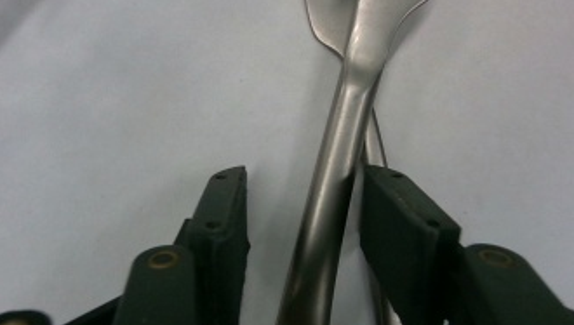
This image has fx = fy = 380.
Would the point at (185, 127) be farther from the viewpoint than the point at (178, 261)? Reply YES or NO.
YES.

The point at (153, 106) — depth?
4.5 inches.

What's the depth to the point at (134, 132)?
4.5 inches.

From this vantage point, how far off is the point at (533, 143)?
4.8 inches.

